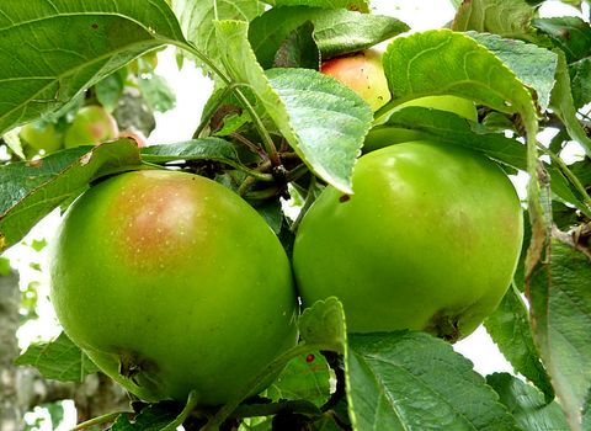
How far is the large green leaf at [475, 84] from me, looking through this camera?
Around 39.1 cm
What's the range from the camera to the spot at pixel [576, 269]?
Around 40.2 cm
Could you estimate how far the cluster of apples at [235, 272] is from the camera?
Around 39.4 cm
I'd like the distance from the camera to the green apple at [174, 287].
Around 38.6 cm
